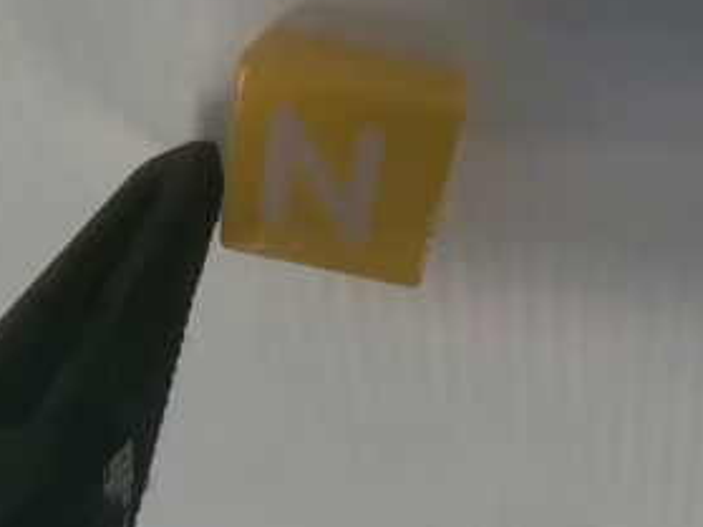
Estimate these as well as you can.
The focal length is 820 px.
Prompt: Could you tell me the width of the block at pixel (x=351, y=112)?
Response: 2.8 cm

Prompt: How far does the block at pixel (x=351, y=112) lie from the point of view of this shot?
A: 6.8 cm
B: 15.8 cm
C: 10.4 cm
Response: C

